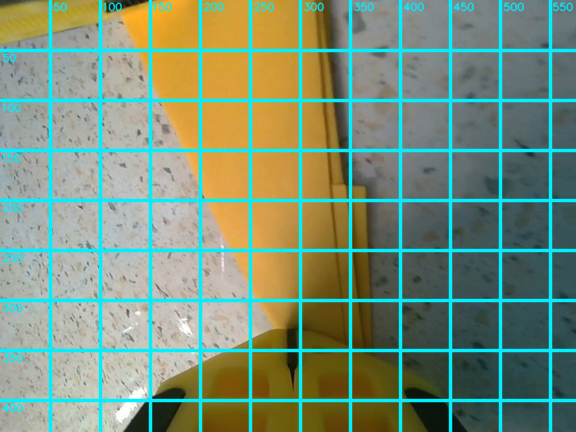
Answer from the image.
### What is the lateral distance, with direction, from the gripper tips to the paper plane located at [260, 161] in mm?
Left: 8 millimetres.

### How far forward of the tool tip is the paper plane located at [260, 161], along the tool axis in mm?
About 11 millimetres.

